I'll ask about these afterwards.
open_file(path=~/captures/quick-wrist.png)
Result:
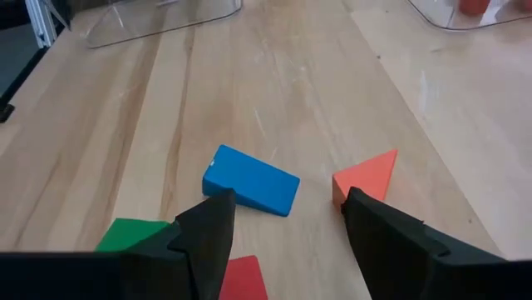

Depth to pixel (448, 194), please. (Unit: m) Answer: approximately 0.162 m
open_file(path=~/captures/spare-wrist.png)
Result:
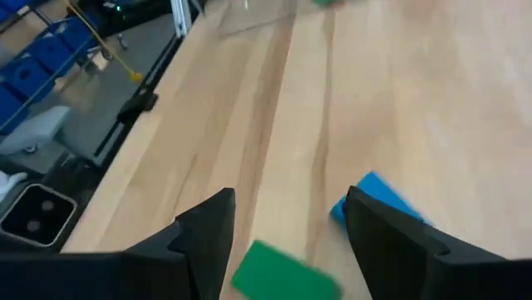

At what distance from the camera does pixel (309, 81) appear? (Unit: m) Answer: approximately 0.243 m
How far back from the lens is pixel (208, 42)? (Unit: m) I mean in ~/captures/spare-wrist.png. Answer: approximately 0.373 m
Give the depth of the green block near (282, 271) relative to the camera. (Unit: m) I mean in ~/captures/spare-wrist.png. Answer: approximately 0.138 m
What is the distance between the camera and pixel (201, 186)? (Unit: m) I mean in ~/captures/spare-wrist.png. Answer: approximately 0.216 m
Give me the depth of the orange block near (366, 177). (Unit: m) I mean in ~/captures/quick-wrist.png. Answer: approximately 0.151 m
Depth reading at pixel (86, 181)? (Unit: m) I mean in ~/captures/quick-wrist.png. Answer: approximately 0.221 m
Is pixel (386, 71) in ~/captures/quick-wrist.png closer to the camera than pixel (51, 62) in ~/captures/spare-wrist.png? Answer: yes
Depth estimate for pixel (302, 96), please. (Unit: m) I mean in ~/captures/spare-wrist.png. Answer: approximately 0.234 m
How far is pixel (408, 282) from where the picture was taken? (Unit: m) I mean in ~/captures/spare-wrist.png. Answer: approximately 0.066 m
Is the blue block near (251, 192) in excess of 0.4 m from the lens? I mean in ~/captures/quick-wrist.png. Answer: no
